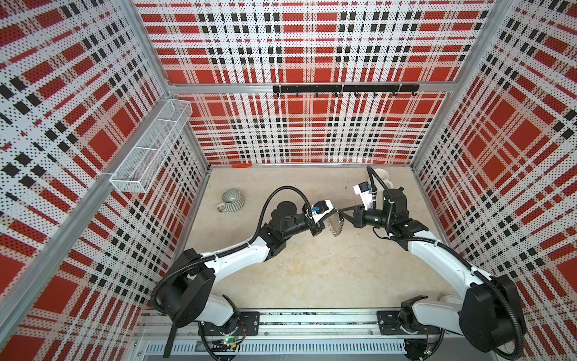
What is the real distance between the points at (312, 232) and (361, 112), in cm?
65.1
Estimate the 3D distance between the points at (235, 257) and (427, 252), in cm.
46.3
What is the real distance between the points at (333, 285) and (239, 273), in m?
0.37
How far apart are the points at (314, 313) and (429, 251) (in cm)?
46.3
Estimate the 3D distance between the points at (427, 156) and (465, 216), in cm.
39.8
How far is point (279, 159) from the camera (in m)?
1.28
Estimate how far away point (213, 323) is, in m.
0.61
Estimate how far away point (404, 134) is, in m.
1.13
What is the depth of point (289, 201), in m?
0.64
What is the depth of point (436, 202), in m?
1.09
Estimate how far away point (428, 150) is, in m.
1.15
